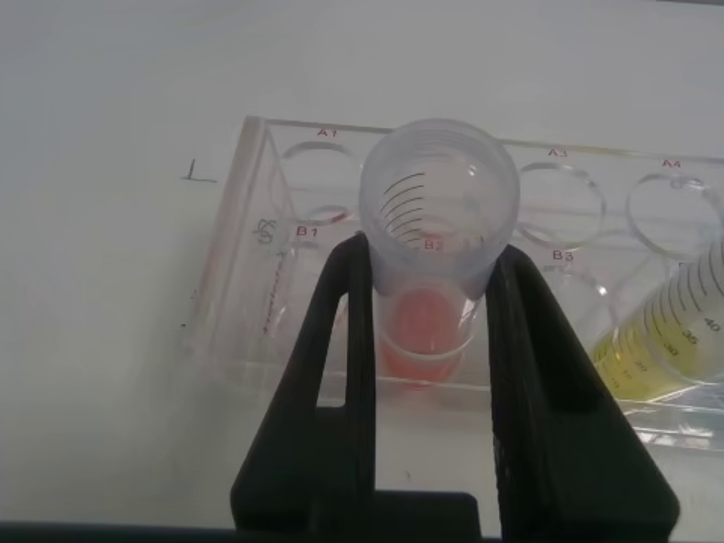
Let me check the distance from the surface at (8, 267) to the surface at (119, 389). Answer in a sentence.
As the crow flies, the surface at (8, 267) to the surface at (119, 389) is 0.088 m.
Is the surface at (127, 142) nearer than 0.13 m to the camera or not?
no
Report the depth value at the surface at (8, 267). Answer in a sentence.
The distance between the lens and the surface at (8, 267) is 0.238 m.
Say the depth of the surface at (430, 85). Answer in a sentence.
The distance from the camera to the surface at (430, 85) is 0.269 m.
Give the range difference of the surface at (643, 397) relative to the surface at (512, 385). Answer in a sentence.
The range offset of the surface at (643, 397) beyond the surface at (512, 385) is 0.070 m.
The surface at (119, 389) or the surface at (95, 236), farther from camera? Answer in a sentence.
Ranking the surface at (119, 389) and the surface at (95, 236) by depth, the farther comes out as the surface at (95, 236).
